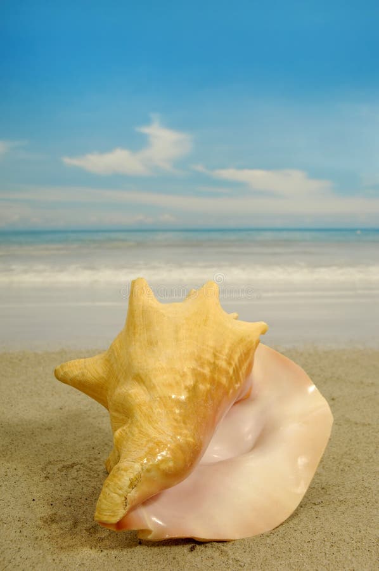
The conch shell at <201, 422> is roughly 6.7 inches across.
From where the picture was taken, the conch shell at <201, 422> is about 16.8 inches away.
